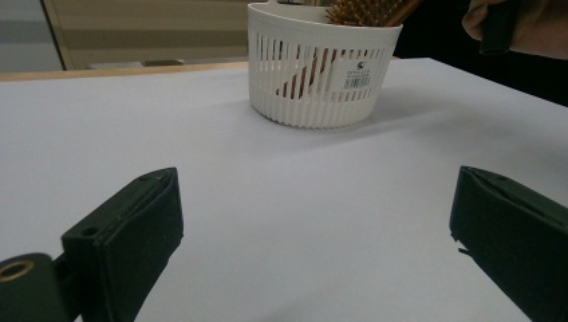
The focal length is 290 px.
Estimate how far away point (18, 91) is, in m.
0.31
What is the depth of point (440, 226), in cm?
20.3
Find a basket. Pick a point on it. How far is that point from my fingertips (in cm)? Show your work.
Where the fingertips would meet: at (309, 180), depth ≈ 11.4 cm
Basket: at (315, 74), depth ≈ 26.3 cm
Ahead = object depth - fingertip depth = 26.3 - 11.4 = 14.9 cm
Right of the fingertips ≈ 1.8 cm
Down from the fingertips ≈ -8.6 cm
Distance = sqrt(ahead^2 + right^2 + down^2) = sqrt(14.9^2 + 1.8^2 + (-8.6)^2) = 17.3 cm
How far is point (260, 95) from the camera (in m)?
0.30
